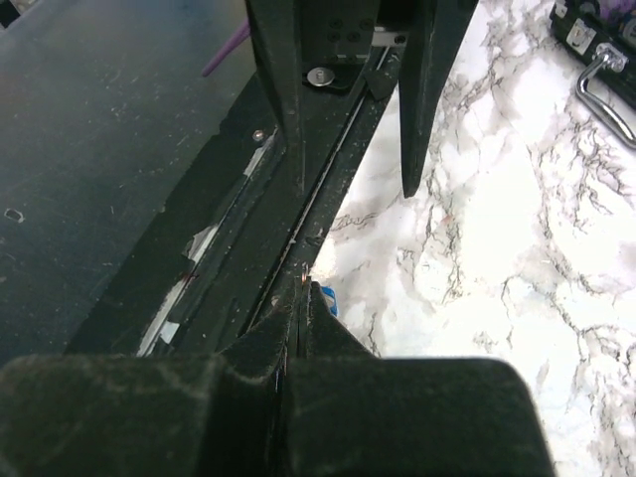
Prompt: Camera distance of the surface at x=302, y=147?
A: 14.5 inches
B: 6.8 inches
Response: B

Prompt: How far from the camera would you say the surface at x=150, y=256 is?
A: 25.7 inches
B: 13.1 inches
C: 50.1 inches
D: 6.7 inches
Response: B

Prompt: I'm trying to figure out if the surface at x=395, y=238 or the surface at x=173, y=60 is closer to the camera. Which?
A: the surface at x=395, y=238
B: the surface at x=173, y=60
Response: A

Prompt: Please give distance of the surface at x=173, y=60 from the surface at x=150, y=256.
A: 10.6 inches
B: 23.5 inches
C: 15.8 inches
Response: A

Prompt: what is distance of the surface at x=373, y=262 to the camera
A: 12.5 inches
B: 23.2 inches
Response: A

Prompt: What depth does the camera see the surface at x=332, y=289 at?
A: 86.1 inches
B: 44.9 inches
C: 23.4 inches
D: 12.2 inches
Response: D

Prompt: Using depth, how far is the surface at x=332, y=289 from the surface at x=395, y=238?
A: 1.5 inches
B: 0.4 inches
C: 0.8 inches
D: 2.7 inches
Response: D

